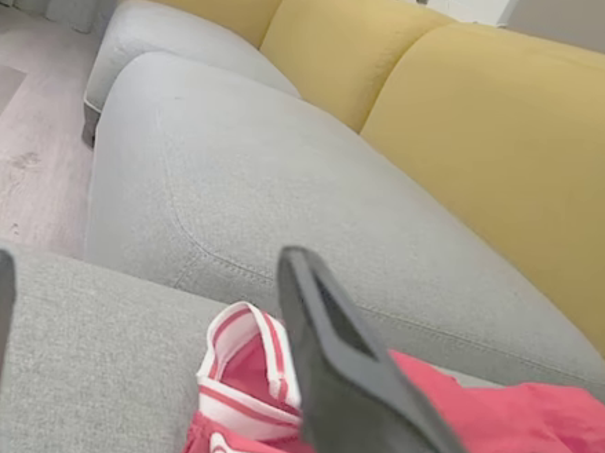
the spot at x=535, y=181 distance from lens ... 113.8 cm
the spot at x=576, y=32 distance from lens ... 171.0 cm
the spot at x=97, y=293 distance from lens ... 37.7 cm
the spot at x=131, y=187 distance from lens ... 79.9 cm
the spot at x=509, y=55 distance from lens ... 135.4 cm
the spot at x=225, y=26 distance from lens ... 271.2 cm
